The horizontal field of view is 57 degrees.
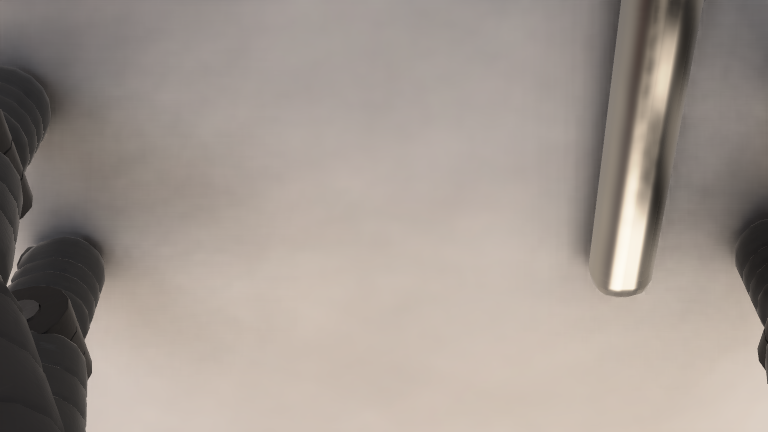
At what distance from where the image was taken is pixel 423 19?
12.2 cm

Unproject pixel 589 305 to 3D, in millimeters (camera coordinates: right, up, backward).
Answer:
(46, -20, -157)

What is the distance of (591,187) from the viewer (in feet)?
0.46

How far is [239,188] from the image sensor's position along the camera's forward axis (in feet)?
0.46

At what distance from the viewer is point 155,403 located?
0.577ft

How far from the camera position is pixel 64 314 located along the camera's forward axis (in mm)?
123

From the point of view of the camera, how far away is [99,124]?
13.4 centimetres

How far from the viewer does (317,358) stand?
16.7cm

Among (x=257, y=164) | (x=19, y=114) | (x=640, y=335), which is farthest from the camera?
(x=640, y=335)

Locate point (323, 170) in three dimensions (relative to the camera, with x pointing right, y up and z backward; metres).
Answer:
(-0.012, 0.009, -0.139)

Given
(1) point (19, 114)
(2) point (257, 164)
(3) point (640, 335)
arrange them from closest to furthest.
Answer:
(1) point (19, 114) < (2) point (257, 164) < (3) point (640, 335)

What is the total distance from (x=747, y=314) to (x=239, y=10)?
0.13m

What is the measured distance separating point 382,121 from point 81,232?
68mm

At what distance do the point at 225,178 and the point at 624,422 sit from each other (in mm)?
116

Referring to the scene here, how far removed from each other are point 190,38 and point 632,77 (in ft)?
0.25

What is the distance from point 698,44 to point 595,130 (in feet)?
0.07

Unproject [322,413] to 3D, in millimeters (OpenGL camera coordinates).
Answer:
(-15, -50, -177)

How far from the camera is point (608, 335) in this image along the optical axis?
162mm

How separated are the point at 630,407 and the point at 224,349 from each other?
10.0 centimetres

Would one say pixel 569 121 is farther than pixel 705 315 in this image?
No

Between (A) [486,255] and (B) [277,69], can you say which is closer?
(B) [277,69]

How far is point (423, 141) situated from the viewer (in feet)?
0.44

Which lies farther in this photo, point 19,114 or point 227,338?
point 227,338
